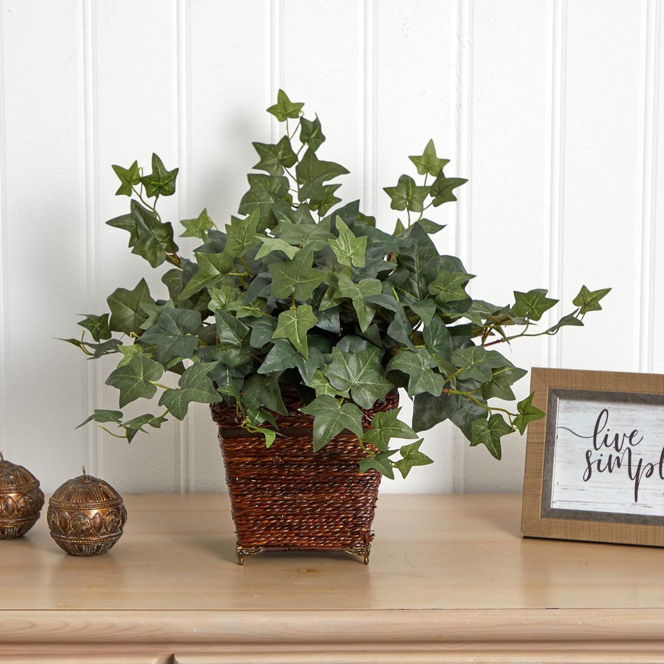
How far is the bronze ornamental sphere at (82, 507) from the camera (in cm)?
210.9
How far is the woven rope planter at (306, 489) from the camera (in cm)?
208.6
